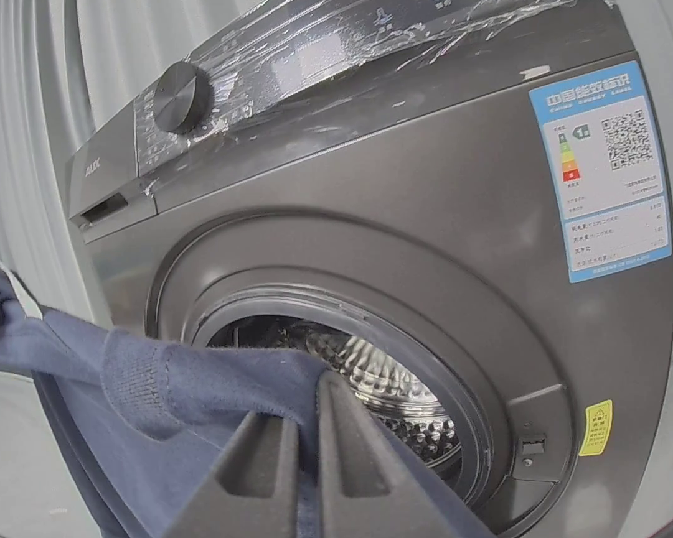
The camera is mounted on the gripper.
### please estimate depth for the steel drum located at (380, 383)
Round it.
Maybe 25 inches.

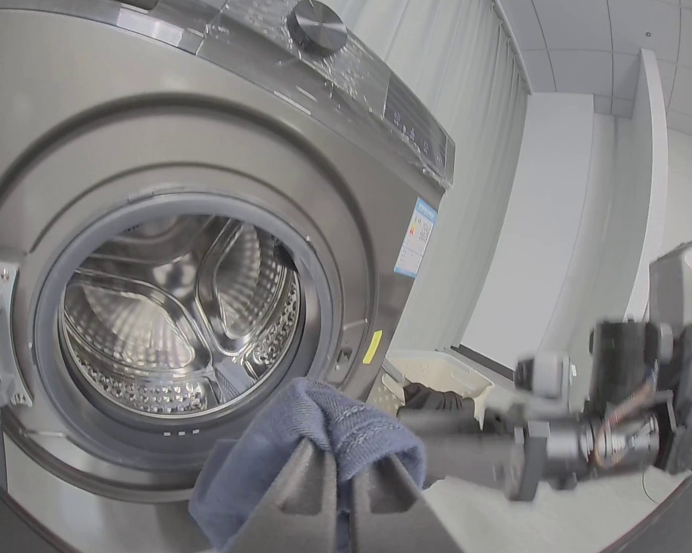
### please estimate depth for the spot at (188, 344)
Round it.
Maybe 19 inches.

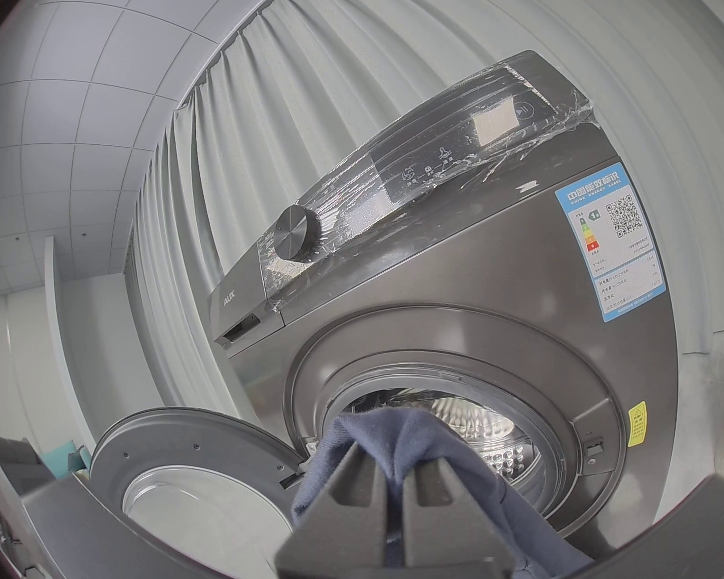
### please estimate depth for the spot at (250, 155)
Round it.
Maybe 41 inches.

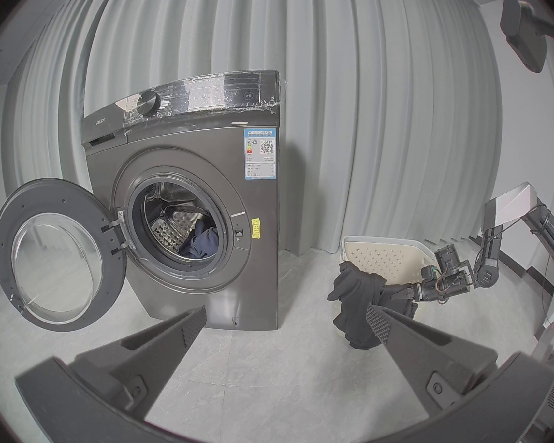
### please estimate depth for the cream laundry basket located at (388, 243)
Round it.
Maybe 24 inches.

